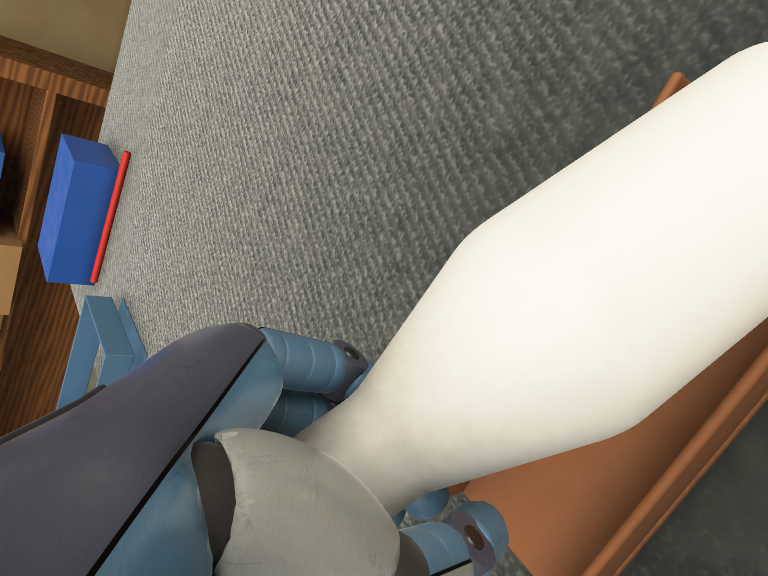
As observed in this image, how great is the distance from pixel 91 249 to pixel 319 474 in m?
1.310

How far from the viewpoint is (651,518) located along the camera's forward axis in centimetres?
28.0

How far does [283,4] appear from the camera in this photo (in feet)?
2.274

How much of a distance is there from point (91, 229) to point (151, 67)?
0.388 meters

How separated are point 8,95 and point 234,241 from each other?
3.076 m

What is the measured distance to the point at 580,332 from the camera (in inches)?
4.30

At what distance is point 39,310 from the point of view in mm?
3650

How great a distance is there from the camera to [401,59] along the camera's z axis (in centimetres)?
51.2

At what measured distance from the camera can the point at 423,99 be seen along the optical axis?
48.5 centimetres

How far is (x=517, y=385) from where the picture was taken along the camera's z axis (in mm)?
112

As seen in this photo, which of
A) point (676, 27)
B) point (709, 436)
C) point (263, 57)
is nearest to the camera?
point (709, 436)

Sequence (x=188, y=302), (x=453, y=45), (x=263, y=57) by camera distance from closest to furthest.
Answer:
(x=453, y=45) < (x=263, y=57) < (x=188, y=302)

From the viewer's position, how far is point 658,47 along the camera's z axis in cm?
33.3

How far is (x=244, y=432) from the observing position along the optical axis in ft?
0.269

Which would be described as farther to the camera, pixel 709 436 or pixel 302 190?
pixel 302 190

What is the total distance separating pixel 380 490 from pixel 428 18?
0.482 metres

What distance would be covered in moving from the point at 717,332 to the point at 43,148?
11.035ft

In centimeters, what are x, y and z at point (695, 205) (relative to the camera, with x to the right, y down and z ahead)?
(7.1, -1.9, 11.6)

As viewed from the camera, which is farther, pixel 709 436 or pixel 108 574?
pixel 709 436

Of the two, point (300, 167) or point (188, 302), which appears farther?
point (188, 302)

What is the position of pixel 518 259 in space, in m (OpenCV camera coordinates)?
(0.031, -0.007, 0.117)

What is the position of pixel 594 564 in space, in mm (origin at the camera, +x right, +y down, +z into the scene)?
(114, 150, 279)

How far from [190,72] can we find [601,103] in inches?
31.04
